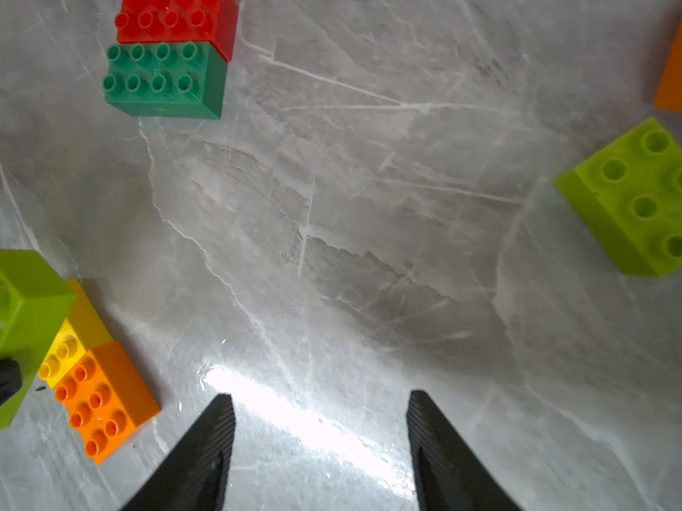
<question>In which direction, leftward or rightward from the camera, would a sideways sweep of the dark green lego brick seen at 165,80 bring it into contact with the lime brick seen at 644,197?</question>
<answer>Rightward.</answer>
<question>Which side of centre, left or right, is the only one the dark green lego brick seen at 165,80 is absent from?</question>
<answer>Right.</answer>
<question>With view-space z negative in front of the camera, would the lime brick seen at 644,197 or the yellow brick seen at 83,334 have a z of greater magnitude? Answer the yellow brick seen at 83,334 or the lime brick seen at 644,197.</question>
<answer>The yellow brick.</answer>
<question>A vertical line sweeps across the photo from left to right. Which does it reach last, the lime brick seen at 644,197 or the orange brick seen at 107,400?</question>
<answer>The lime brick.</answer>
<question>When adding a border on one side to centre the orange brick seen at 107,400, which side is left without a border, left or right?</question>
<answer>Right.</answer>
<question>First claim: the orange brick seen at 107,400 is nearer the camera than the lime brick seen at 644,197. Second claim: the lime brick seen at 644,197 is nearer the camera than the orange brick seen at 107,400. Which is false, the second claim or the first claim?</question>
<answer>The first claim.</answer>
